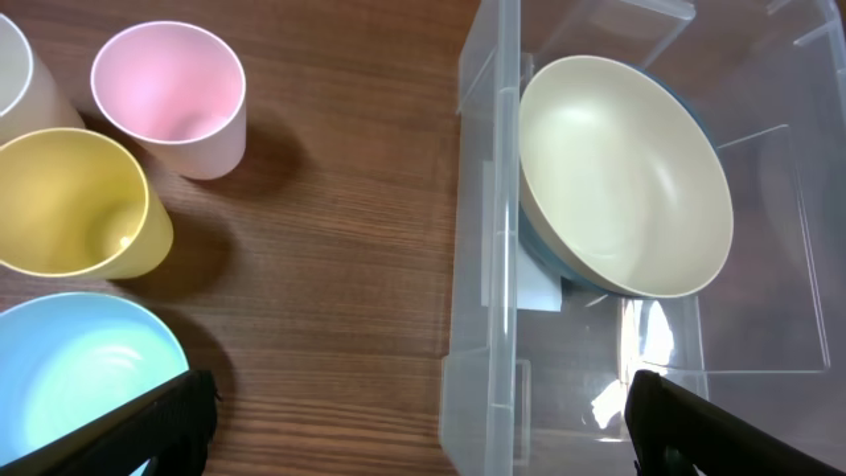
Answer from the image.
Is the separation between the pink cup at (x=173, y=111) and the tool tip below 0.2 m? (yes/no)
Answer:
no
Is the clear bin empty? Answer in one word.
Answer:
No
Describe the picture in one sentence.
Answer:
Several pastel cups and a blue bowl-like dish sit on a brown wooden surface beside a clear plastic bin holding stacked bowls, with dark gripper fingers at the bottom edge.
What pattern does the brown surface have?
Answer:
Wood grain
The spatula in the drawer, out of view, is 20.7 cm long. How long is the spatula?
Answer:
20.7 cm
